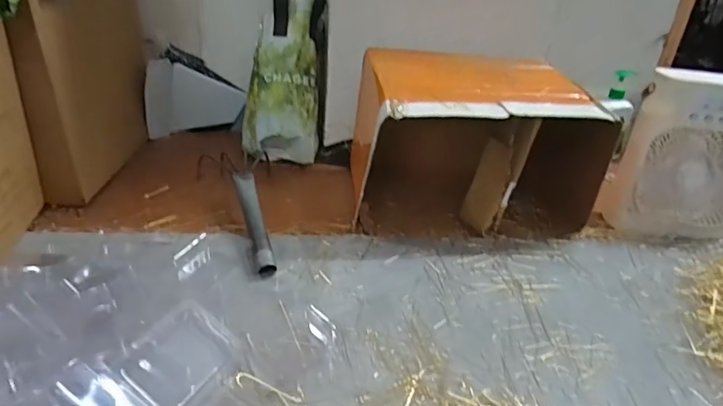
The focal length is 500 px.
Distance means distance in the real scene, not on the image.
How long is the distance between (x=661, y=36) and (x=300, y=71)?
0.798m

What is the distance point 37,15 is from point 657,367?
0.835 metres

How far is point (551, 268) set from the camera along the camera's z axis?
70.5 cm

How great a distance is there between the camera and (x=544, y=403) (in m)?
0.491

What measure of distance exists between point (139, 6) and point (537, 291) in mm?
855

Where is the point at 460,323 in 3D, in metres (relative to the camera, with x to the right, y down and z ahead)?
(0.115, 0.140, 0.583)

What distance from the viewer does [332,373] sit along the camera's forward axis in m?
0.496

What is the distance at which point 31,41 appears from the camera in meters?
0.623

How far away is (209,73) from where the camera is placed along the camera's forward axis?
1008 millimetres

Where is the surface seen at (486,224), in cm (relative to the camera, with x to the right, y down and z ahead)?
(19.0, 3.2, 76.0)

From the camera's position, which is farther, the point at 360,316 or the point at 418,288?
the point at 418,288

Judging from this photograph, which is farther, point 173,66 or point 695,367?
point 173,66

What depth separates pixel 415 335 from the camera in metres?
0.561

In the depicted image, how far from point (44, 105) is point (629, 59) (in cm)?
111.3

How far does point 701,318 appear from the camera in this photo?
24.03 inches

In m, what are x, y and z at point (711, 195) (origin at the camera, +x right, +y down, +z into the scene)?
(0.568, -0.013, 0.815)

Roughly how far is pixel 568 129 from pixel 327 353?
48.9 centimetres

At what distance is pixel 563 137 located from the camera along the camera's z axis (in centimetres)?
75.9

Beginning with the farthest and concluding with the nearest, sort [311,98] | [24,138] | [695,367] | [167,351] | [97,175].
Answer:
[311,98]
[97,175]
[24,138]
[695,367]
[167,351]

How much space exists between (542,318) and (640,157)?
0.383 metres

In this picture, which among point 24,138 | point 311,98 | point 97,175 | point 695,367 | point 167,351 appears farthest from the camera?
point 311,98

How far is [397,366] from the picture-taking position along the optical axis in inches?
20.27
